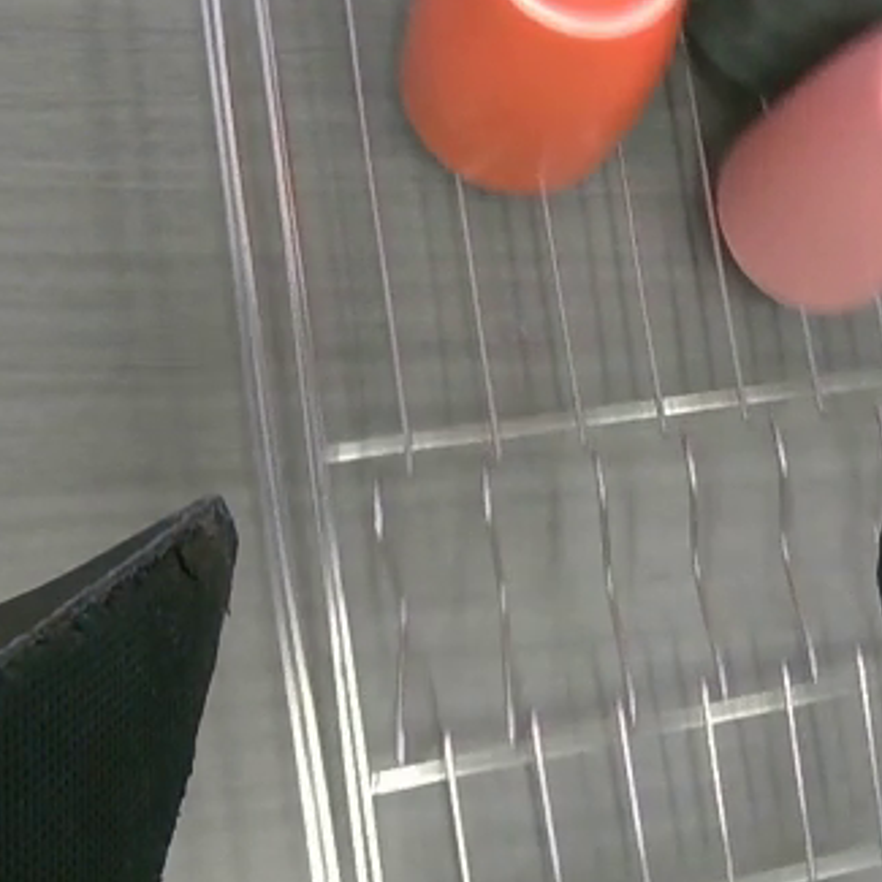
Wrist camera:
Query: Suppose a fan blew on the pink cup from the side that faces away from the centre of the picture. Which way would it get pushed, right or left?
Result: left
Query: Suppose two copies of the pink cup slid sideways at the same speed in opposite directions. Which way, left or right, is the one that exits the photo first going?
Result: right
